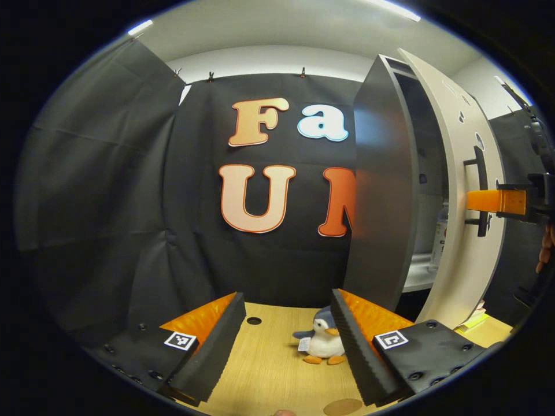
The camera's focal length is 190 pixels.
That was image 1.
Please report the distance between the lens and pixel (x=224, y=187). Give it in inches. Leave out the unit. 23.9
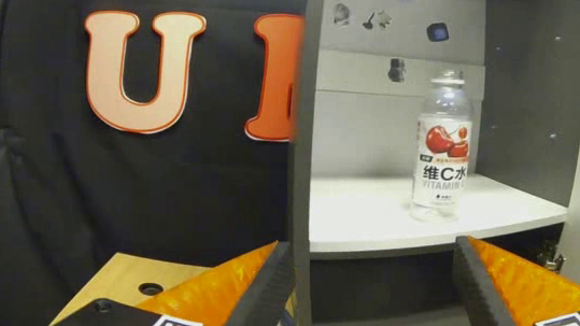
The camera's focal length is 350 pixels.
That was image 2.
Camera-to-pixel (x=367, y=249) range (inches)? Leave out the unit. 6.1
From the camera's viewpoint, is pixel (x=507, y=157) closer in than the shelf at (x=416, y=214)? no
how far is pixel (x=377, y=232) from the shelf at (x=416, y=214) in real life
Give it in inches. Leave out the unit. 1.1
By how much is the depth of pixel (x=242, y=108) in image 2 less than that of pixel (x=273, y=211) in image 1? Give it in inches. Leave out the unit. 10.1
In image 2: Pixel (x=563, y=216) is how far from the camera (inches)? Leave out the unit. 6.4
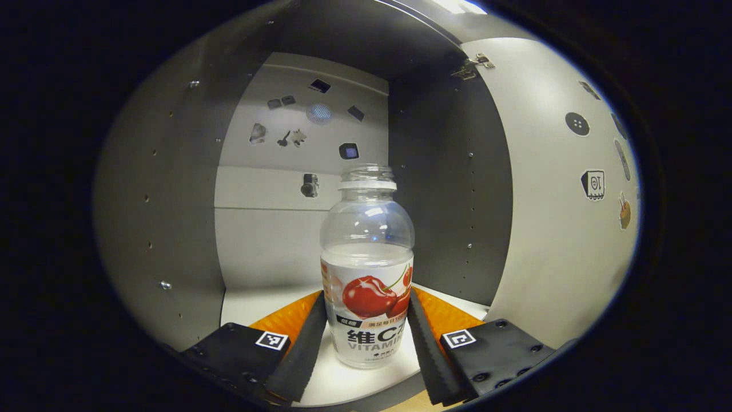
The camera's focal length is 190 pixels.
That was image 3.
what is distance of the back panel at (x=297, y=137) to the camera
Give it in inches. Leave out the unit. 11.3
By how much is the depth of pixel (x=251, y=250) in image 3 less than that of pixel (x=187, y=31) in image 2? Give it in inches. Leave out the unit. 2.3
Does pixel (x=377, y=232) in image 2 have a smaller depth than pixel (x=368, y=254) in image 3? no
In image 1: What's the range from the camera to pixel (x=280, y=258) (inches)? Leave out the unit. 22.4
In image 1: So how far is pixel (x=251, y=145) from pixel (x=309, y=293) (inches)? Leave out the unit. 24.1
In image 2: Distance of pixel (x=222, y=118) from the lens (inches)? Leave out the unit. 12.8
